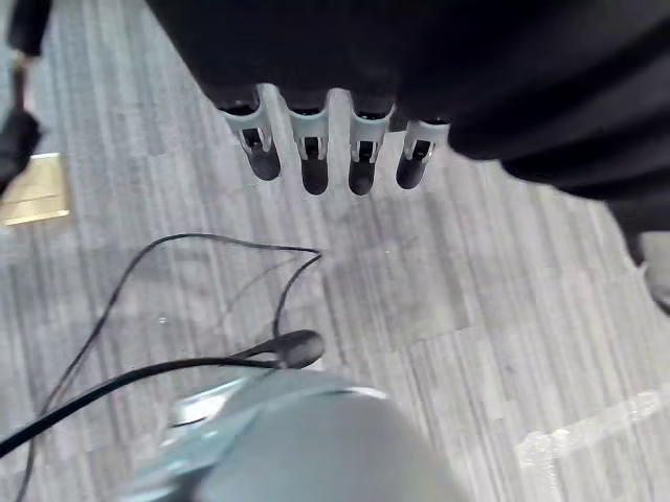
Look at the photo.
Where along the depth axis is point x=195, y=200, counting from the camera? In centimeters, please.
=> Point x=195, y=200 sits about 61.3cm away.
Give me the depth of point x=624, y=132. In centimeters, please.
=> The camera is 7.3cm from point x=624, y=132.
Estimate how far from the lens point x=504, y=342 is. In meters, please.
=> Its depth is about 0.709m.
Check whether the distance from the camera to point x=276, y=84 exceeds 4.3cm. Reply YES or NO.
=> YES
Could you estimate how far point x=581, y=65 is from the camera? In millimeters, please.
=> That's 63mm.
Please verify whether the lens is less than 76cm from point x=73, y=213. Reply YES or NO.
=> YES
